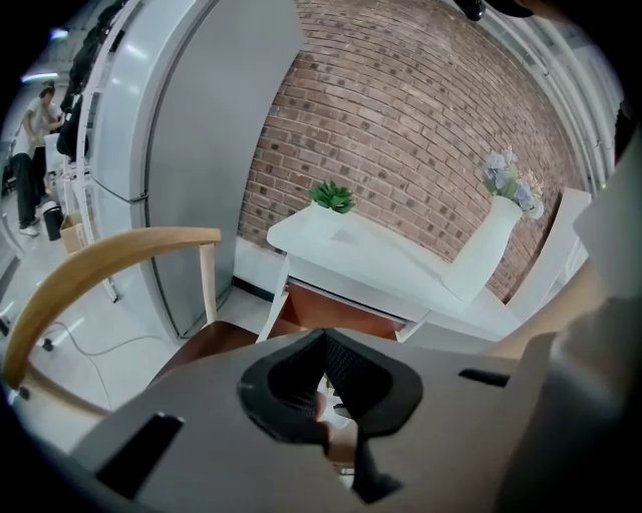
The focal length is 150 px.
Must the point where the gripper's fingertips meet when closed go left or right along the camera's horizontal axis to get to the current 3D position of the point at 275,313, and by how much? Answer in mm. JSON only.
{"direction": "left", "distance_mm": 95}

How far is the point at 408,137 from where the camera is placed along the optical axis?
55.2 centimetres

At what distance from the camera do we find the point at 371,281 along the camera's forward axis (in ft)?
0.625

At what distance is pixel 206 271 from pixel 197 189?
33.9 centimetres

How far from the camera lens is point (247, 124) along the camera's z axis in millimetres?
455

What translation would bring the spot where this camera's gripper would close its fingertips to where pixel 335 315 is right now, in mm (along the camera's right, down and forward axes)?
(21, 82, 221)

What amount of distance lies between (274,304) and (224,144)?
0.569 meters

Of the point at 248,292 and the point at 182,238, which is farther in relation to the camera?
the point at 248,292

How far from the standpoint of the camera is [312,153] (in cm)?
64.5

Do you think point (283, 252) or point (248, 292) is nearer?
point (283, 252)

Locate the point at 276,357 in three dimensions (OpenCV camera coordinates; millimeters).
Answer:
(-22, 48, 62)

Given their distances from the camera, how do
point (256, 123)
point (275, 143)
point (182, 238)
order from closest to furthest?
point (182, 238), point (256, 123), point (275, 143)

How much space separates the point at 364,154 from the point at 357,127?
0.442 ft

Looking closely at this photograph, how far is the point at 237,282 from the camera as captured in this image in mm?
969

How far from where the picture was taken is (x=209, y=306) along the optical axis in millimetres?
315

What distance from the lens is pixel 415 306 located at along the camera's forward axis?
26.4 cm

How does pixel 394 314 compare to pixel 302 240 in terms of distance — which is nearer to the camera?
pixel 302 240

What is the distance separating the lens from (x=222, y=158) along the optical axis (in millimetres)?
441

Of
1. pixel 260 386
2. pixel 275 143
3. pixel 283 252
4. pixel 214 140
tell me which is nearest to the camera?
pixel 260 386

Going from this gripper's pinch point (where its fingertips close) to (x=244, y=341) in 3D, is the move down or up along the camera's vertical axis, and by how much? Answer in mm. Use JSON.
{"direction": "down", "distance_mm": 170}

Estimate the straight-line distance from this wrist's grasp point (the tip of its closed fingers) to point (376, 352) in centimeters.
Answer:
4.7

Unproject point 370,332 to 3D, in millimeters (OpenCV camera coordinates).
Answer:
(118, 189, 341)

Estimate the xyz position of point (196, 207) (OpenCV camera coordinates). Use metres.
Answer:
(-0.445, -0.168, 0.430)

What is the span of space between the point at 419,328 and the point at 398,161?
703 mm

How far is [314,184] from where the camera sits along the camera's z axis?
0.706 m

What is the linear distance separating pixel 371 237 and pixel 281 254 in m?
0.620

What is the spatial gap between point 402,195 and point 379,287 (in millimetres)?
671
